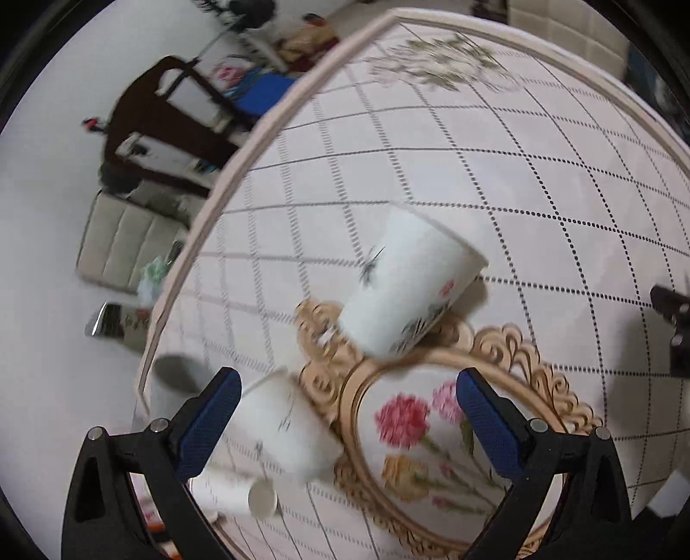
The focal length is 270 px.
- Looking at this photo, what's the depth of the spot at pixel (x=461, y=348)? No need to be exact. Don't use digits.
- eighteen centimetres
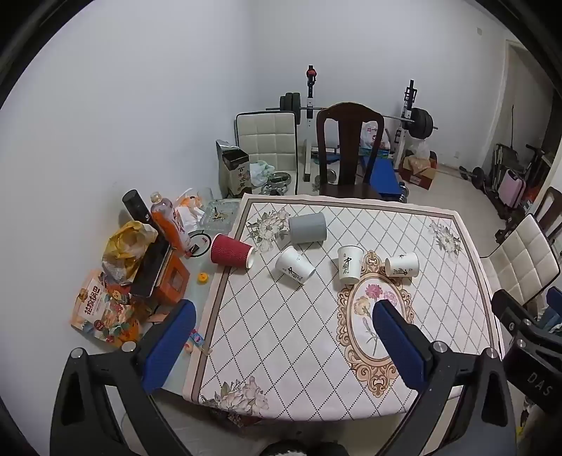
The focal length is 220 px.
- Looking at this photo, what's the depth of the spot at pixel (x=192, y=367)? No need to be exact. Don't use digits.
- forty-two centimetres
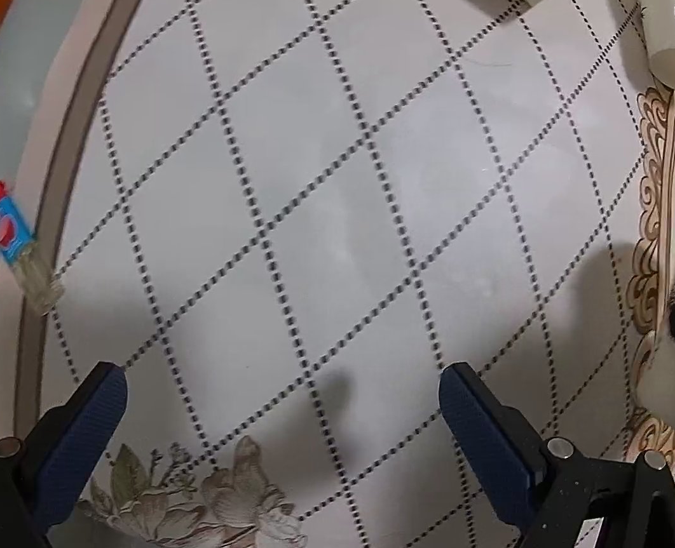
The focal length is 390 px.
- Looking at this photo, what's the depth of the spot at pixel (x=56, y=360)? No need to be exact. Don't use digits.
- sixteen centimetres
